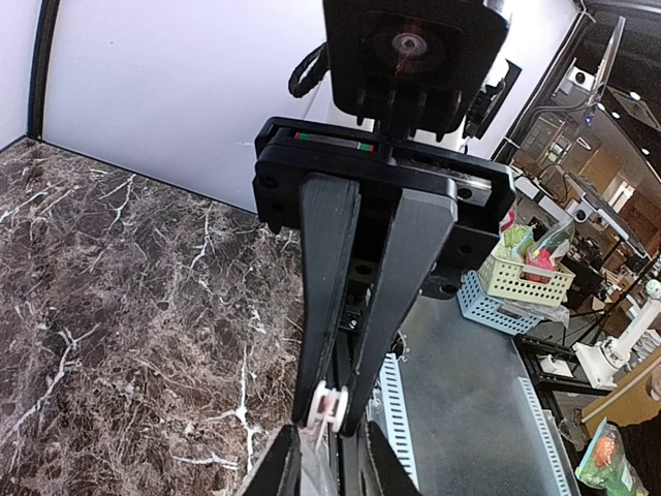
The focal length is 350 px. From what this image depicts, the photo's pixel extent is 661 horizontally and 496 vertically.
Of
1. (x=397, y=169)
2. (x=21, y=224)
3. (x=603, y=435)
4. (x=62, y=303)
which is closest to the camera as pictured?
(x=397, y=169)

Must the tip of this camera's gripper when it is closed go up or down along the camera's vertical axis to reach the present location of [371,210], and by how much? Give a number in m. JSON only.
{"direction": "up", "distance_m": 0.068}

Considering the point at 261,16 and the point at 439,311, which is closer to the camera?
the point at 261,16

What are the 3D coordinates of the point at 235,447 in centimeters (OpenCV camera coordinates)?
(-9.4, 21.8, 34.0)

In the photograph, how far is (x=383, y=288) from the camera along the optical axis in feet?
0.344

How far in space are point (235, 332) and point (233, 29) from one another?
20.46 inches

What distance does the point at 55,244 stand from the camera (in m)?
0.421

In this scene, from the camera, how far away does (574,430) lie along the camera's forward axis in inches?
23.07

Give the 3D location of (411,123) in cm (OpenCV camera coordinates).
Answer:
(2.4, -3.4, 9.0)

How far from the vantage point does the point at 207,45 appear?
0.560m

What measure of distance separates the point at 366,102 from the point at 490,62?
1.40 inches

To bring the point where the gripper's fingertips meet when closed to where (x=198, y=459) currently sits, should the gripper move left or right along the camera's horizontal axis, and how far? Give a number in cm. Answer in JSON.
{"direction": "left", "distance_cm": 13.2}

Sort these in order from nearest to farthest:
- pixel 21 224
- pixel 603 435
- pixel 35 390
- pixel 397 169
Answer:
pixel 397 169, pixel 35 390, pixel 21 224, pixel 603 435

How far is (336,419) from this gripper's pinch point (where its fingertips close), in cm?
0.6

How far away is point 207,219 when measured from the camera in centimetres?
62.4

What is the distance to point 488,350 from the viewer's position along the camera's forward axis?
680mm

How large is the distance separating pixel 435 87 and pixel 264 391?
0.413 meters

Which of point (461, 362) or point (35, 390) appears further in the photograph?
point (461, 362)

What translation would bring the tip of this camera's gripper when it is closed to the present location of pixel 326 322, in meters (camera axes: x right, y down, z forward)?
(-0.001, -0.032, 0.011)

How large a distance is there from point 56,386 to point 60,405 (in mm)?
23

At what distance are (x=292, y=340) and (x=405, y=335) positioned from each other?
0.220 meters

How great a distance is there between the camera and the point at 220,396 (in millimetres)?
382

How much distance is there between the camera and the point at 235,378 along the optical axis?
411mm

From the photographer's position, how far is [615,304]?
275.5cm

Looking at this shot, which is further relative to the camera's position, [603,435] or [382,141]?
[603,435]

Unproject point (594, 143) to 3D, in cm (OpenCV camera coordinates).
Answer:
(305.0, -118.9, 302.6)
